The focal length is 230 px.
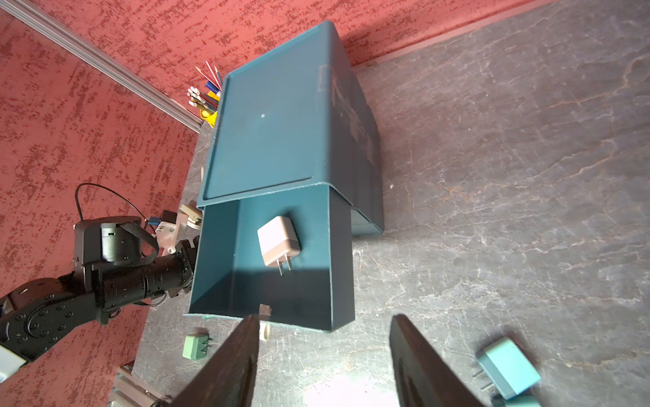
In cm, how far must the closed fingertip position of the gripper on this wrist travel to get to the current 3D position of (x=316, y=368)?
35.2

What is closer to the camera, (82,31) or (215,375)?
(215,375)

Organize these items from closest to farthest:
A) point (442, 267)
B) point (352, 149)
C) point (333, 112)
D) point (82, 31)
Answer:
point (333, 112) < point (352, 149) < point (442, 267) < point (82, 31)

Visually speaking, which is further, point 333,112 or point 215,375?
point 333,112

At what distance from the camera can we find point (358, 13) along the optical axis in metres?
0.46

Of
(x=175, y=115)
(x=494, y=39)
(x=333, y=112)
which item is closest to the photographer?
(x=333, y=112)

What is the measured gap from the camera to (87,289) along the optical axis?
0.30 m

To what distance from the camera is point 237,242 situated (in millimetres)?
331

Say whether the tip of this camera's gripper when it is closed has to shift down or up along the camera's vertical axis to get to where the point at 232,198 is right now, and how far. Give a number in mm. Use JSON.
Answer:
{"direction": "up", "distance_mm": 52}

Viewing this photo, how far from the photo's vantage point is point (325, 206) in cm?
28.1

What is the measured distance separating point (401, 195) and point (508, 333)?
8.67 inches

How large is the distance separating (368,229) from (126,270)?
372 millimetres

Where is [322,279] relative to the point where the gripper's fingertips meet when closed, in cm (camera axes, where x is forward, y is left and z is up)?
(16.0, -0.1, -3.3)

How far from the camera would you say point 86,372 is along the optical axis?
561 mm

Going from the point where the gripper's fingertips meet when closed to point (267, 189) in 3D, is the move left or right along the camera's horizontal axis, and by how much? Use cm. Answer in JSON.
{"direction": "left", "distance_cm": 5.6}

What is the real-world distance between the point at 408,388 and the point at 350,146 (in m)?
0.23

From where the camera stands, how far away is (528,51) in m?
0.37

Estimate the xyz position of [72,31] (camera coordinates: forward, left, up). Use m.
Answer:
(0.558, 0.612, 0.386)

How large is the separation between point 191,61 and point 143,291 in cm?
54.5

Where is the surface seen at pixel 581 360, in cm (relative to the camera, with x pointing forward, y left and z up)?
(25.0, -28.7, -16.4)

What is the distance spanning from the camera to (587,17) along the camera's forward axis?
1.127 ft

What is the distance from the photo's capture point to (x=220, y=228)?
1.020 ft

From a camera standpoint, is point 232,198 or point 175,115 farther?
point 175,115

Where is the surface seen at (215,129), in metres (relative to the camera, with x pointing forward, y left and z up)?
(0.320, 0.149, 0.092)

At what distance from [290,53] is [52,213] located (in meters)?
0.66

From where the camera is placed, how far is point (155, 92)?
71.8 centimetres

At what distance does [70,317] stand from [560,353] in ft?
1.90
